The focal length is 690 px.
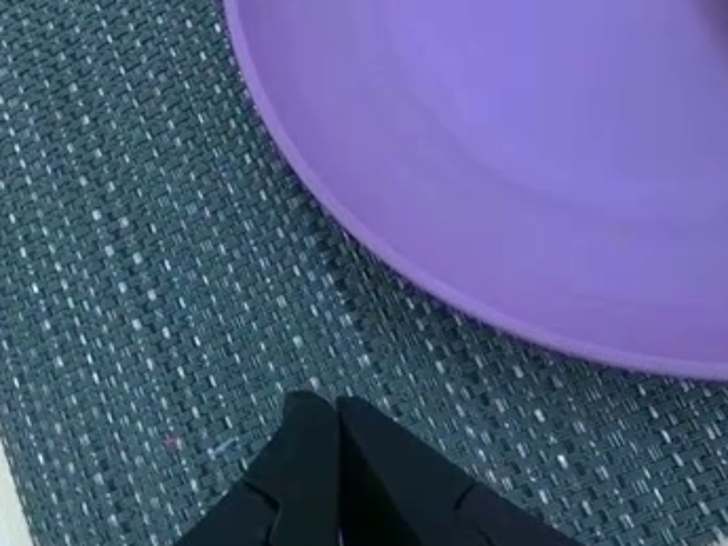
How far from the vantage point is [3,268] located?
173 mm

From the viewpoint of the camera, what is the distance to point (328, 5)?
0.17 meters

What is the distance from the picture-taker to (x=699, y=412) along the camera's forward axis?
151 mm

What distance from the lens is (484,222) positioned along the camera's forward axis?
0.494ft

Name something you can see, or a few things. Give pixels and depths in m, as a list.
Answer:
- purple plate [541,197]: 0.155 m

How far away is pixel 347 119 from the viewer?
0.16 meters

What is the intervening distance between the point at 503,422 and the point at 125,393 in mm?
90

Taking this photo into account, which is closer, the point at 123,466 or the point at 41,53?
the point at 123,466

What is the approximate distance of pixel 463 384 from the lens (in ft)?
0.51

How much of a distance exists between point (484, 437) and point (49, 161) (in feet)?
0.43

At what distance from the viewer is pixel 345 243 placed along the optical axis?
16.5 cm

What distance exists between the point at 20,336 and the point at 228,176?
69 millimetres

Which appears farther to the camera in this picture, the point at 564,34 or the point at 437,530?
the point at 564,34

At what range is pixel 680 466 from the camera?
14.9cm

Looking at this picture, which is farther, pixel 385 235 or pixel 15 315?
pixel 15 315

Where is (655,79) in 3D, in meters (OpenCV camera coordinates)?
(0.063, -0.042, 0.161)

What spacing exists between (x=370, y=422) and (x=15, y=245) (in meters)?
0.13

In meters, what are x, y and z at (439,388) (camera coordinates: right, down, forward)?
(0.016, 0.026, 0.157)
